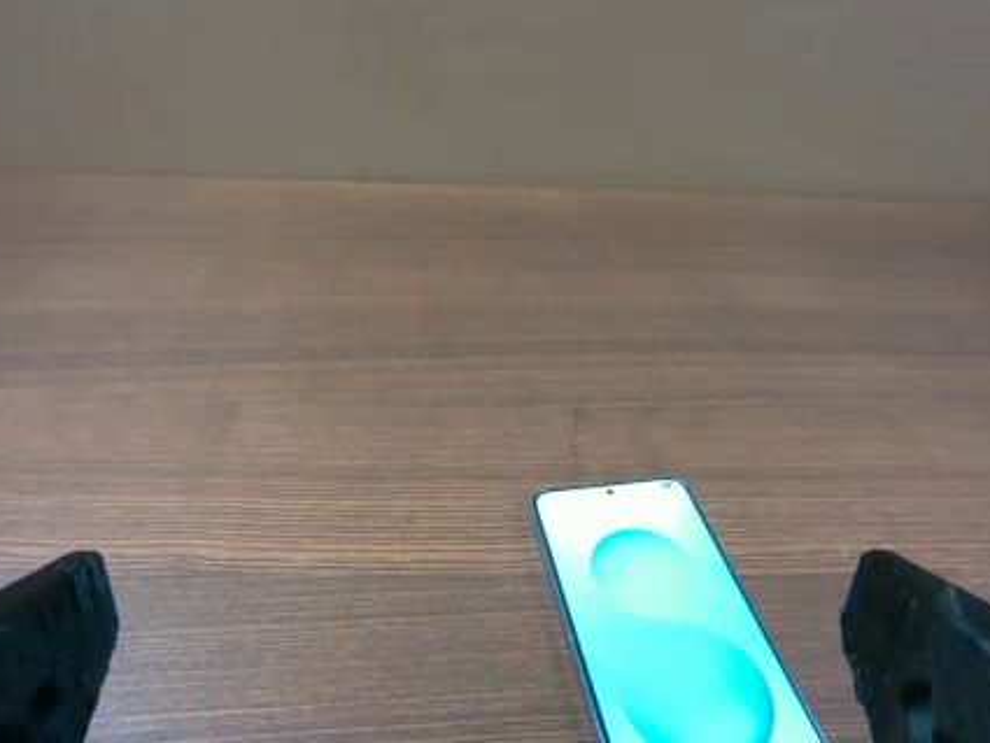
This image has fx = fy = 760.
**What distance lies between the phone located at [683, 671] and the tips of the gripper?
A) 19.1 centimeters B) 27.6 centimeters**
A)

